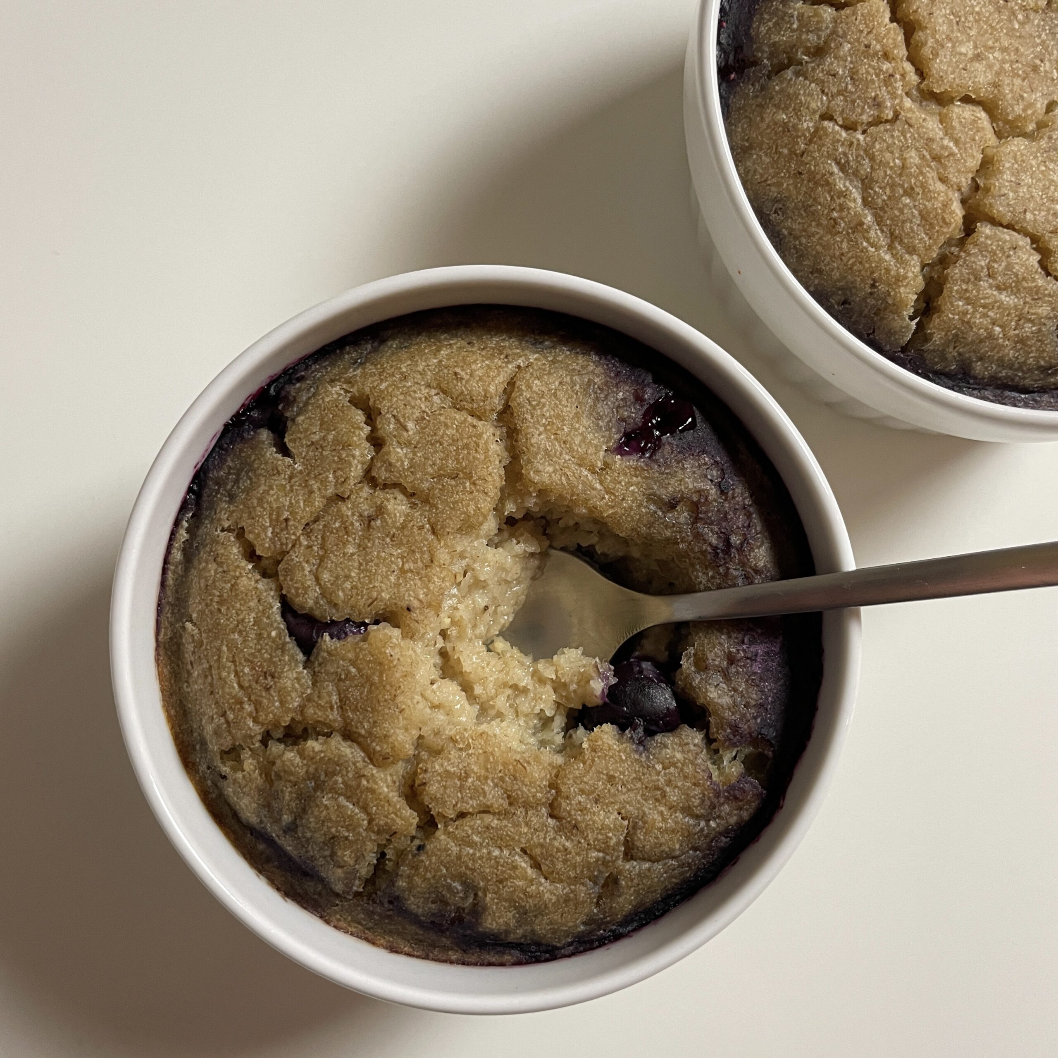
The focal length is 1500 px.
Query: What distance separates the white ramekin seen at column 221, row 853 from the camera? Use mm. Answer in a sentence.
Result: Along the camera's viewing axis, the white ramekin seen at column 221, row 853 is 208mm out.
Query: How wide does the blueberry seen at column 636, row 701 measure? Use mm. Answer in a sentence.
Result: The width of the blueberry seen at column 636, row 701 is 13mm.
Query: Jaw opening for the white ramekin seen at column 221, row 853? Use mm. Answer in a sentence.
Result: In reality, the white ramekin seen at column 221, row 853 is 102mm wide.
